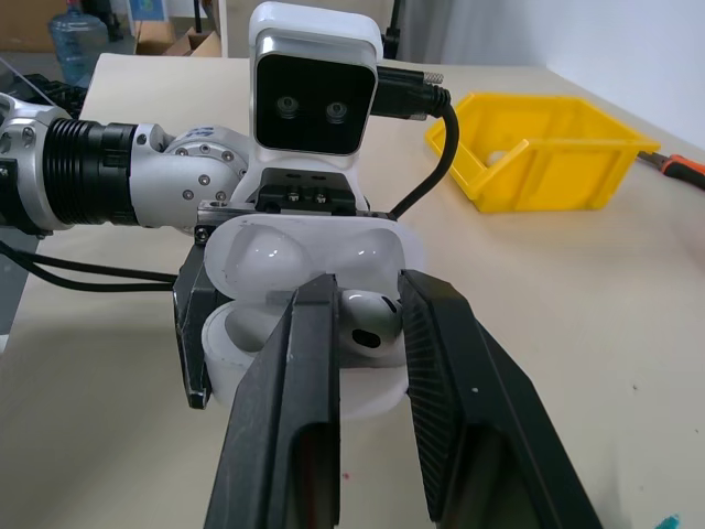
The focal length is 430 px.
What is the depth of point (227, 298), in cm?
11.5
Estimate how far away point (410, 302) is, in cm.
8.6
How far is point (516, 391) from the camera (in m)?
0.065
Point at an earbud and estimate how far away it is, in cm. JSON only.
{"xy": [370, 319], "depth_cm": 9.9}
